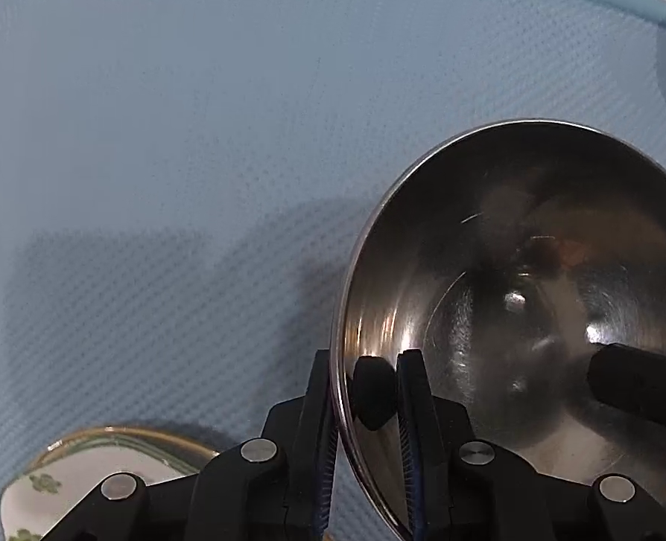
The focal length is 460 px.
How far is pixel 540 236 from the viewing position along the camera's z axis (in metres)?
0.139

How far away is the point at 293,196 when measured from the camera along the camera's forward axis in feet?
0.651

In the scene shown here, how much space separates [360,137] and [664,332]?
5.92 inches

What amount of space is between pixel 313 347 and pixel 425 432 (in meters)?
0.111

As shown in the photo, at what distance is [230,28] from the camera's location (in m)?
0.208

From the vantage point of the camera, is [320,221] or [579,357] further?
[320,221]

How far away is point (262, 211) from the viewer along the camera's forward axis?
0.198m

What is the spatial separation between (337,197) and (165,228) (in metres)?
0.080

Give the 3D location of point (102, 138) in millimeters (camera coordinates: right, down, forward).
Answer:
(-117, -64, 203)

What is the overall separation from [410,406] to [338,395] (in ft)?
0.052

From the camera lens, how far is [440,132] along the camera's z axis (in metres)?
0.200

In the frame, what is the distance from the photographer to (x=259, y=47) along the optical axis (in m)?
0.206

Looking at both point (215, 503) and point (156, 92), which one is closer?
point (215, 503)

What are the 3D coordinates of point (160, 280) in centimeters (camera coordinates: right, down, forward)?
(-7.8, 0.5, 19.7)

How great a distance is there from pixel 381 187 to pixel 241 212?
6.3 cm

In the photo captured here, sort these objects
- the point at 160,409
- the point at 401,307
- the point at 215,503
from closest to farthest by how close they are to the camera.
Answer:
the point at 215,503
the point at 401,307
the point at 160,409

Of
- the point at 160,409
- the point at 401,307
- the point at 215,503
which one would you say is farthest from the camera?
the point at 160,409

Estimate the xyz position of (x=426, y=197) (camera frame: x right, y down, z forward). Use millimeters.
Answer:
(26, -20, 123)

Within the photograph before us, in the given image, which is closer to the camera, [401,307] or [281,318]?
[401,307]

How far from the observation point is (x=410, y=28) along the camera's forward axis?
0.677 ft

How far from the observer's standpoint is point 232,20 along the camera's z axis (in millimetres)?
209

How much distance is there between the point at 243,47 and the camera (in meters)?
0.207

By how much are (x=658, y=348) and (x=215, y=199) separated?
190 millimetres
